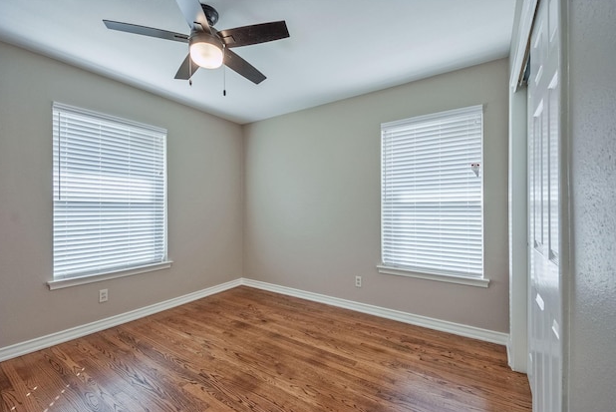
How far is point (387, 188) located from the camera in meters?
3.02

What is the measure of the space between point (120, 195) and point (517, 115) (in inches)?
145

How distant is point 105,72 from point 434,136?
336cm

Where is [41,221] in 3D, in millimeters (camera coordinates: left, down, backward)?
(2354, 141, -2331)

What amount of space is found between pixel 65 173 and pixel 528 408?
4001 millimetres

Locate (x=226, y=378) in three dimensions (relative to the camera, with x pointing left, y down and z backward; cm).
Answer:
(59, 125, -192)

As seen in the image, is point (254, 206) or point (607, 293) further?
point (254, 206)

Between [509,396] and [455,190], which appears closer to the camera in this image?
[509,396]

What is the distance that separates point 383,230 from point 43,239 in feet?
10.8

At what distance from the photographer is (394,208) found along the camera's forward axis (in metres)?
2.99

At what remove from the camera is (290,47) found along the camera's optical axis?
2254mm

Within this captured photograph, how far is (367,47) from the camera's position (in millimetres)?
2268

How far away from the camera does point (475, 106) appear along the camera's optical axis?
2.52 metres

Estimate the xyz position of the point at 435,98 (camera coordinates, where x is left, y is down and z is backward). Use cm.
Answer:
(-129, -109, -274)

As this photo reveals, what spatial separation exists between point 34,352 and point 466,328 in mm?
3859

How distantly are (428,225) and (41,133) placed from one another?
373 cm

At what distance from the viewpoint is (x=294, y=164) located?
3753mm

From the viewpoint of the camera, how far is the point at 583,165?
1.97 ft

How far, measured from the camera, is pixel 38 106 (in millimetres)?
2319

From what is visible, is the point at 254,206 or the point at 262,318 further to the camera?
the point at 254,206

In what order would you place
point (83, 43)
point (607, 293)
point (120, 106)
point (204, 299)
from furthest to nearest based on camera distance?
point (204, 299) > point (120, 106) > point (83, 43) > point (607, 293)

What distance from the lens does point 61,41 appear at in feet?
7.05

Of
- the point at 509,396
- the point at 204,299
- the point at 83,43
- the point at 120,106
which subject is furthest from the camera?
the point at 204,299
